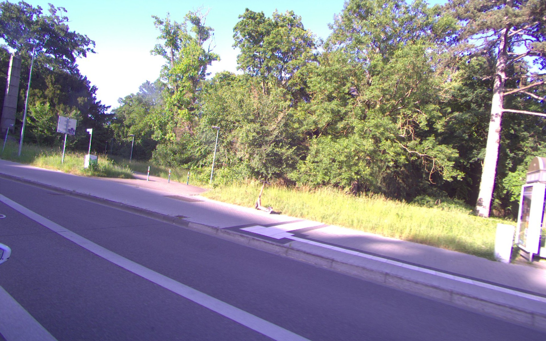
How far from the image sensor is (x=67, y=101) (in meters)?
37.5

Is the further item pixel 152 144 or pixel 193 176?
pixel 152 144

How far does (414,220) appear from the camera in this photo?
1049cm

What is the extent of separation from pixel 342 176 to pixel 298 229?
13.6 m

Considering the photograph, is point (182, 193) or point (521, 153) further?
point (521, 153)

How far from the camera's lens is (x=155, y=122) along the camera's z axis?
3966cm

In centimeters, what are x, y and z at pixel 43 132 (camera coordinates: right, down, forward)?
(-2840, -539, 3460)

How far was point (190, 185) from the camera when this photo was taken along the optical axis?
21911mm

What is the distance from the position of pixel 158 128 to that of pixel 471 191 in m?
48.9

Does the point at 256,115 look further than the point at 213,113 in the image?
No

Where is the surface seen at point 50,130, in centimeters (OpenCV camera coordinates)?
(-2796, -574, 3500)

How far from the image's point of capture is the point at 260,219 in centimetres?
931

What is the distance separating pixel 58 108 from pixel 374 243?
141ft

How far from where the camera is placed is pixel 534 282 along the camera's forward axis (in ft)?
19.0

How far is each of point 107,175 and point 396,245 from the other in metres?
17.4

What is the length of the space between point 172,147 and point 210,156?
14.8m

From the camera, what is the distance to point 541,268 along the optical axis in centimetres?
736

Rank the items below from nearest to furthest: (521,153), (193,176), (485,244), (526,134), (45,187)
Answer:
(485,244), (45,187), (193,176), (526,134), (521,153)

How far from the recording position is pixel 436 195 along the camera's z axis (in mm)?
31071

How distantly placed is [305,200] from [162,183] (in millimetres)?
10392

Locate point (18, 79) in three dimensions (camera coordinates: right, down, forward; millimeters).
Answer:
(-31733, -11766, 34770)

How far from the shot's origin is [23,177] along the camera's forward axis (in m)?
12.5

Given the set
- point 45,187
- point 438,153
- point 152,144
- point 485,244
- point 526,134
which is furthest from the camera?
point 152,144
